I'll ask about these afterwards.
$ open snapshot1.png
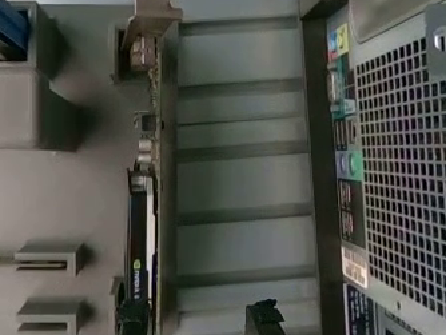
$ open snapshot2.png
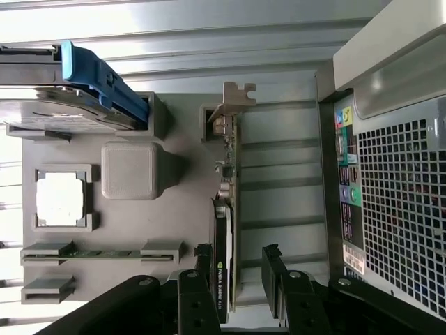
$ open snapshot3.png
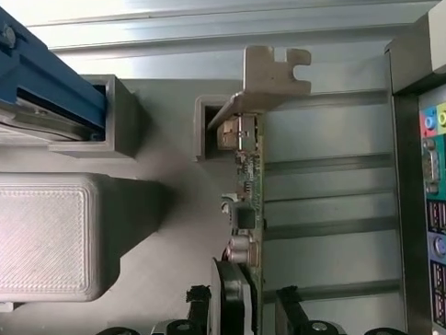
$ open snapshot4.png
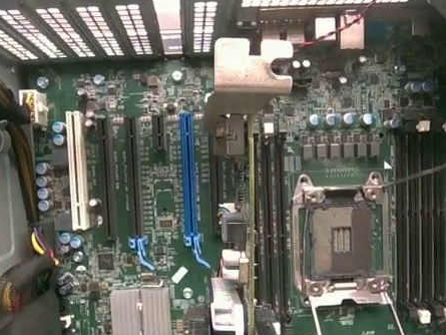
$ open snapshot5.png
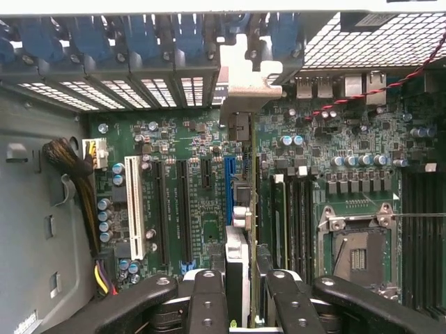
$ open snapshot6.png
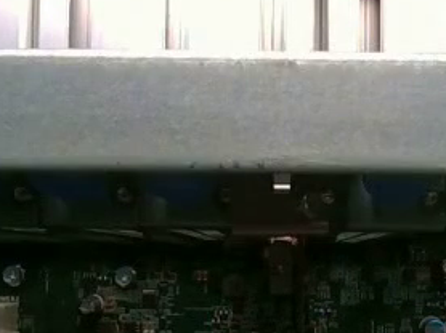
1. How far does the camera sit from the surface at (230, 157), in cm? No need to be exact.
9
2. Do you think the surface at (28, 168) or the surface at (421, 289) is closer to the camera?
surface at (28, 168)
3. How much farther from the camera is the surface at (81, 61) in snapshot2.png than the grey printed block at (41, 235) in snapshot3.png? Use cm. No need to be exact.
4
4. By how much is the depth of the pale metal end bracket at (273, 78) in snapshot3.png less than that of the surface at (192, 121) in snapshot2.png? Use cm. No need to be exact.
17
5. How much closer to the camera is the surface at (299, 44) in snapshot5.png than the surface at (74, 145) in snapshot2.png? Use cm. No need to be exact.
14
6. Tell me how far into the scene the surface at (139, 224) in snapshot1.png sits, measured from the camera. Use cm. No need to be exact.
25
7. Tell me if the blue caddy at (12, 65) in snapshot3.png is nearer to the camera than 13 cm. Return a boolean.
true
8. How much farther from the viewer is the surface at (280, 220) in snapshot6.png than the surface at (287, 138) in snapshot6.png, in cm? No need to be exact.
4
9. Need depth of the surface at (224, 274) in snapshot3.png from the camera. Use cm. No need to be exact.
15
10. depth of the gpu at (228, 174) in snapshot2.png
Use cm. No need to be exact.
20
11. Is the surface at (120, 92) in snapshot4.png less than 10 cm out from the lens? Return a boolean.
false
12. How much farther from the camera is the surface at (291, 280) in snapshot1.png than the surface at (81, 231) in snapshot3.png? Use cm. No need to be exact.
26
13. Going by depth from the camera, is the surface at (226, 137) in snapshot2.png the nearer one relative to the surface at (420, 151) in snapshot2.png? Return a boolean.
false
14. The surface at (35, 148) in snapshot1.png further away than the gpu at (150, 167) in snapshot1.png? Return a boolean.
false
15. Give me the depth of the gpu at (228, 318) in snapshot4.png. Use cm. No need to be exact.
13
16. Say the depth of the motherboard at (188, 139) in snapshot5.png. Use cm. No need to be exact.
24
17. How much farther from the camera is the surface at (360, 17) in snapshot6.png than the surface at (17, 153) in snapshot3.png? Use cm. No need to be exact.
5
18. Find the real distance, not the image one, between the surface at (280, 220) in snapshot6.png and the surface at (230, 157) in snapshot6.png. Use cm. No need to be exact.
4
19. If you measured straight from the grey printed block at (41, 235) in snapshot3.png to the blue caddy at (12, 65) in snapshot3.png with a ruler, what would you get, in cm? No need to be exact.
5
